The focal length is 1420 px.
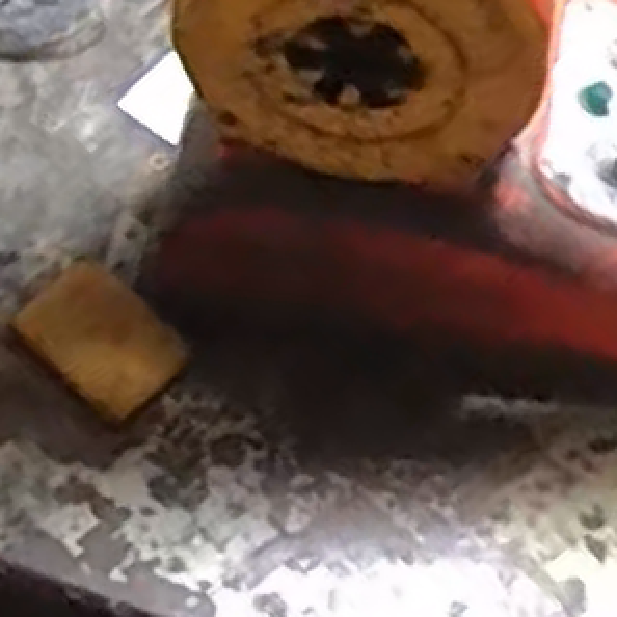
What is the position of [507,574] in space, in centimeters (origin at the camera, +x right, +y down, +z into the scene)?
(8.1, 10.9, 58.6)

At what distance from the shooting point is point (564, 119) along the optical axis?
1.938 ft

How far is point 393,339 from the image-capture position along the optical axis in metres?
0.608

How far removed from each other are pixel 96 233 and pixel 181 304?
7.6 centimetres

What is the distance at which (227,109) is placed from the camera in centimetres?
54.2

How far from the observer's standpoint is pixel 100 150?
68.5 centimetres

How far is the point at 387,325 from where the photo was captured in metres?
0.604

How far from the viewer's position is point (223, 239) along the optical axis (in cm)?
57.8

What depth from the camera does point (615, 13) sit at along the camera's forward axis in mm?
627

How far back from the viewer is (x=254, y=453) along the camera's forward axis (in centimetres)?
60.5

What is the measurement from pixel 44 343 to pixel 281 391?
106 mm

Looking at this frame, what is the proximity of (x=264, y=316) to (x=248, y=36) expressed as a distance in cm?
14.4

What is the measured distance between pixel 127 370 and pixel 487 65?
8.64 inches

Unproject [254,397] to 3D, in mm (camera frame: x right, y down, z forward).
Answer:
(-24, 40, 635)

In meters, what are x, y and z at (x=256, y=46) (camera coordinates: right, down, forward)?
(-0.019, -0.094, 0.507)

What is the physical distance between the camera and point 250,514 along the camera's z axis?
592mm

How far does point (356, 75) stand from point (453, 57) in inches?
1.60
